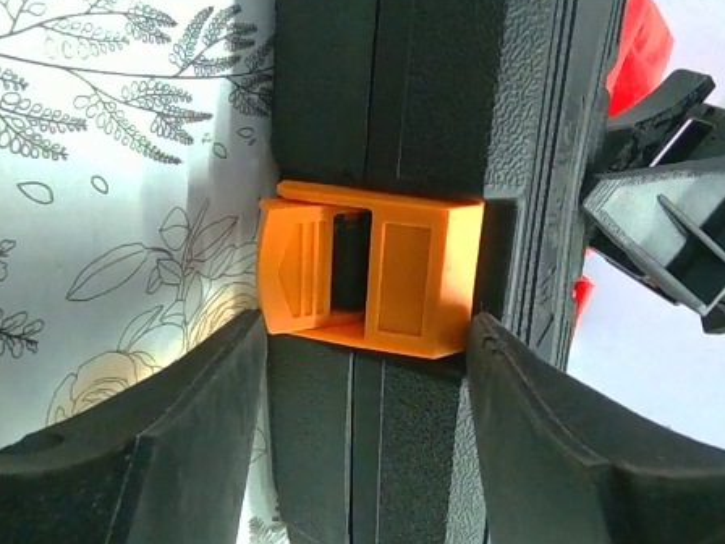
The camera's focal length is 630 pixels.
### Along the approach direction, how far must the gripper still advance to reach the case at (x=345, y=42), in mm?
approx. 43 millimetres

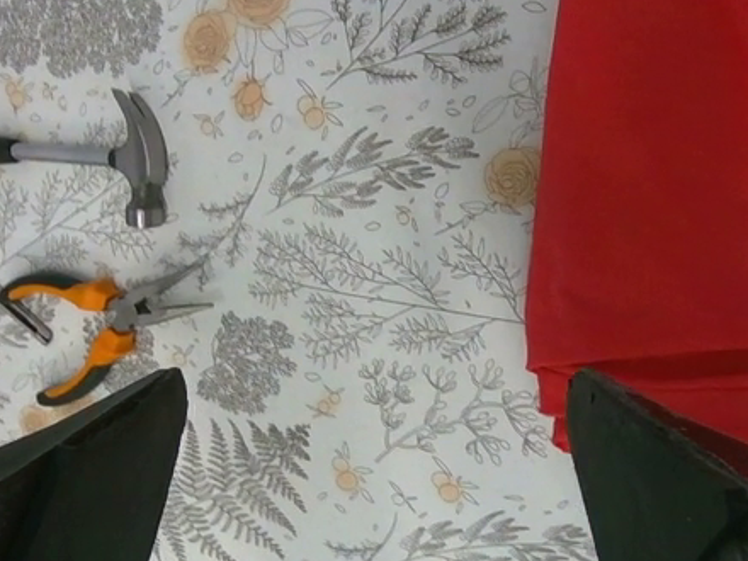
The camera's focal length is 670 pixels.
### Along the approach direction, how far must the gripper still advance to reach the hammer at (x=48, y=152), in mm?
approx. 230 millimetres

